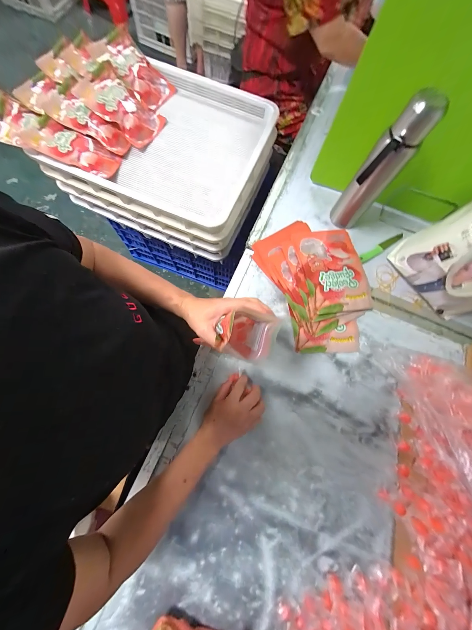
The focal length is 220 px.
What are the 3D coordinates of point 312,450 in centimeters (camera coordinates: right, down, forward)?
(16.1, 28.3, 45.6)

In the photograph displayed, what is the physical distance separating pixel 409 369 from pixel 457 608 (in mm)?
394

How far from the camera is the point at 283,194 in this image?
63.9 cm

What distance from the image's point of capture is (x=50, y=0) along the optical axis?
1.51 meters

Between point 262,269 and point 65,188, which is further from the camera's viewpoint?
point 65,188

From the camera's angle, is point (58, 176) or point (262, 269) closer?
point (262, 269)

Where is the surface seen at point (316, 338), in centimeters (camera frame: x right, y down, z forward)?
(19.2, 5.7, 52.2)

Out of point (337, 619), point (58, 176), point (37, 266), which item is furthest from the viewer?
point (58, 176)

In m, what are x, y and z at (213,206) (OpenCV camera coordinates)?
(-0.066, -0.321, 0.645)

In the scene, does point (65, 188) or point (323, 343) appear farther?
point (65, 188)

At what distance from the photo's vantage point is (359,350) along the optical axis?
0.52 meters

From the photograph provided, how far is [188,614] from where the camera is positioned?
38.1cm

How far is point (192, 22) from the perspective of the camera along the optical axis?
999mm

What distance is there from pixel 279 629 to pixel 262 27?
4.857 feet

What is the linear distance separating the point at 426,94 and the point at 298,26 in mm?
555

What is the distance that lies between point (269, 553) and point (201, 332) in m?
0.44

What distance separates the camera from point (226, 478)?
0.44 m

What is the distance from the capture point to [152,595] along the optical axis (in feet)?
1.29

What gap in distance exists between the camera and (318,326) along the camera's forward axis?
1.705 feet

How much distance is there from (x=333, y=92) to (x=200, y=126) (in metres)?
0.46

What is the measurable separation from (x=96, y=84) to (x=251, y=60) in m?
0.52

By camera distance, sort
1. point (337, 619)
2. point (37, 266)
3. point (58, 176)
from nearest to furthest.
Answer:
point (37, 266)
point (337, 619)
point (58, 176)

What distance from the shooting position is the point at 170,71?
0.71m
